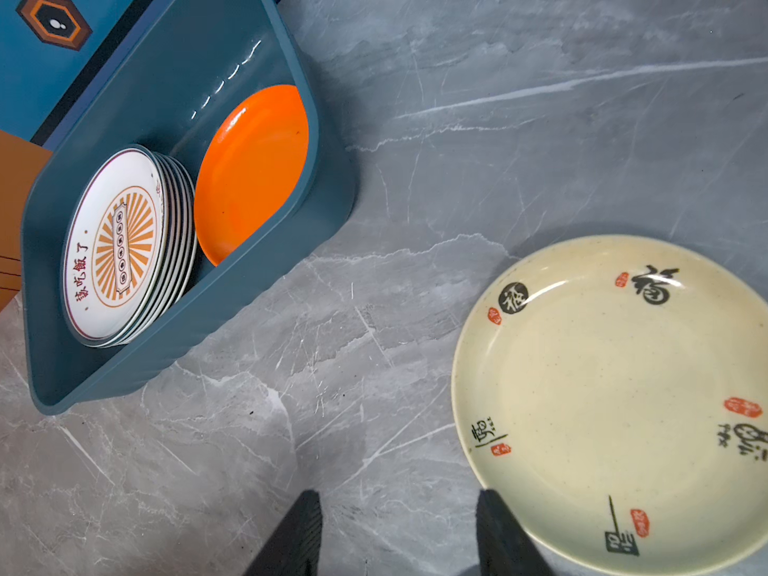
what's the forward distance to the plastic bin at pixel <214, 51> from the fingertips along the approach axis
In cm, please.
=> Roughly 33.3 centimeters ahead of the tips.
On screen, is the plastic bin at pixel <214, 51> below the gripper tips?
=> No.
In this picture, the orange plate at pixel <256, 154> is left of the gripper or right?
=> Left, judging by the image.
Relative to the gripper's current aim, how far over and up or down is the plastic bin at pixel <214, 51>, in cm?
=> Adjust 16.5 centimeters left and 13.7 centimeters up.
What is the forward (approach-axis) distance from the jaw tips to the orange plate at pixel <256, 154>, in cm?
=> About 27.4 centimeters.
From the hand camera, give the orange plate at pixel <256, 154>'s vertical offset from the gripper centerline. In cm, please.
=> That's 5.8 centimeters up, gripper frame.
